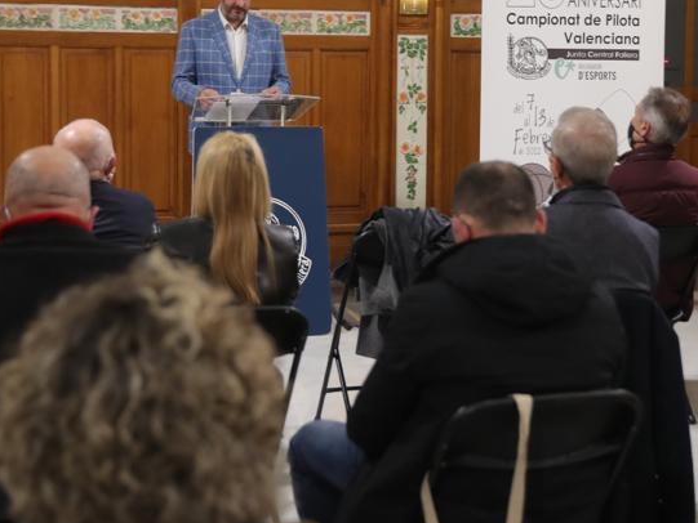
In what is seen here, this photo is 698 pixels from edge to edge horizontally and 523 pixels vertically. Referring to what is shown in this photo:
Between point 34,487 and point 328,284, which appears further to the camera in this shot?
point 328,284

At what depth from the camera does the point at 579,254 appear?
3.13 metres

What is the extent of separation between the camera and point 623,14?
702cm

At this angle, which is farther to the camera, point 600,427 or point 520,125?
point 520,125

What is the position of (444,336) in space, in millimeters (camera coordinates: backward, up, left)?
(-2528, -137, -173)

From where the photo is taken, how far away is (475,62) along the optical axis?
831 centimetres

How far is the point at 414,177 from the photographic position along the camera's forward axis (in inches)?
326

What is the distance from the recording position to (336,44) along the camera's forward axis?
318 inches

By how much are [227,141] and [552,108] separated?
11.3ft

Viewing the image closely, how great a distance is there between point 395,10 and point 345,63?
43 centimetres

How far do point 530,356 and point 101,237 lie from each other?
173 centimetres

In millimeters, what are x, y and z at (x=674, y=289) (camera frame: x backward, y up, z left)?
(-4755, -97, -1121)

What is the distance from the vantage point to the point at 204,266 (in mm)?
3701

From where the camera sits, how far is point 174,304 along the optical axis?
1378 mm

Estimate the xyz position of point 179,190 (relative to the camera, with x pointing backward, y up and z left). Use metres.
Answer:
(-7.95, 0.41, 0.96)

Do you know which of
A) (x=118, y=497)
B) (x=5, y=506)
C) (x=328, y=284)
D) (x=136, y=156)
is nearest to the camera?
(x=118, y=497)

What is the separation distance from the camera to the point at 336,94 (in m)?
8.11

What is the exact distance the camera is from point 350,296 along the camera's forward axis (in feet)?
25.2

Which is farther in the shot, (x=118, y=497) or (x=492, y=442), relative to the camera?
(x=492, y=442)

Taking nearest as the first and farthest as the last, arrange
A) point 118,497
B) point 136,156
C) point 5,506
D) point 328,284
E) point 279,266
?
point 118,497
point 5,506
point 279,266
point 328,284
point 136,156

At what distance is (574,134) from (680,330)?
11.5ft

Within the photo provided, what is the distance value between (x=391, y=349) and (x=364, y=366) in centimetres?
328

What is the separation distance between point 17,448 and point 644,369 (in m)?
2.11
